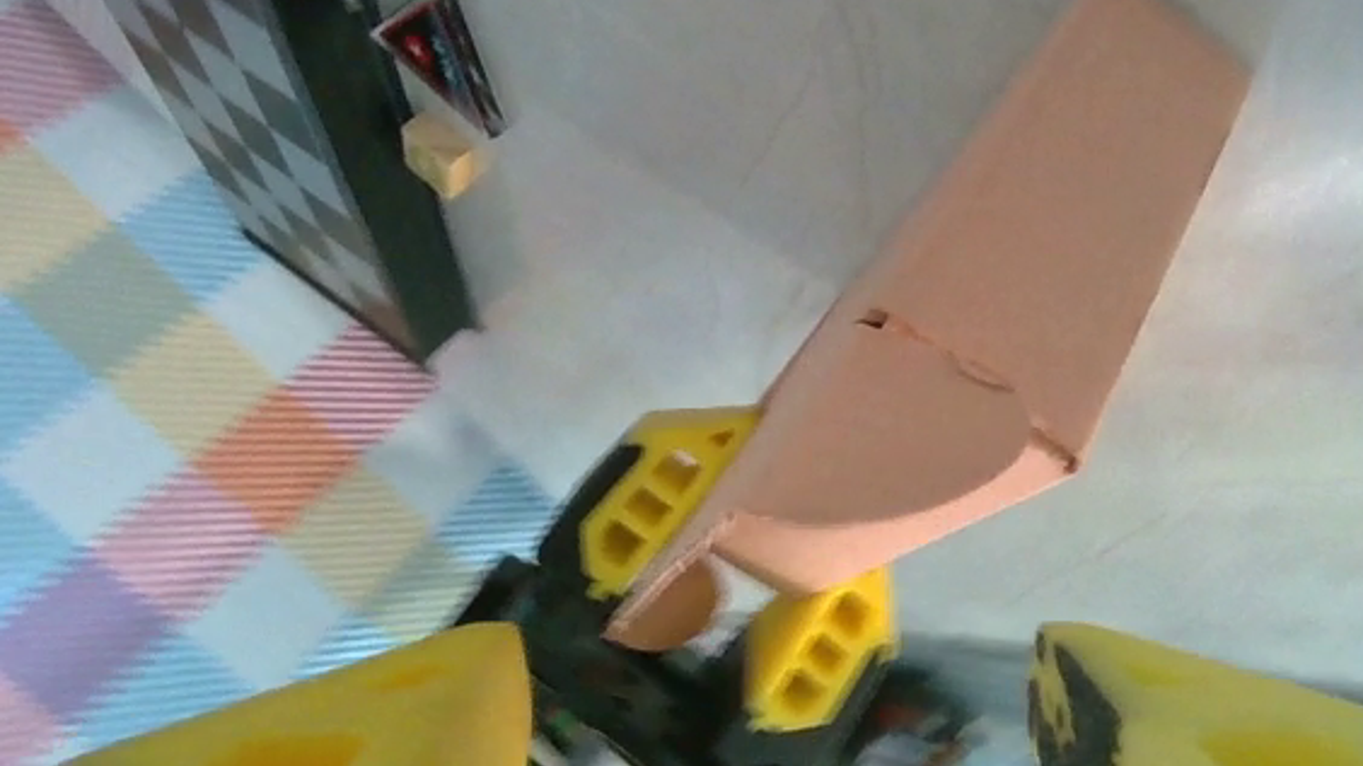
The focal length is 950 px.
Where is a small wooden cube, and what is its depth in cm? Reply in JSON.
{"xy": [443, 155], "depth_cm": 43.1}
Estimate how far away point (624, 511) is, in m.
0.244
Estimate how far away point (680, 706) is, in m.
0.251
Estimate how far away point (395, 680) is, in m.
0.078
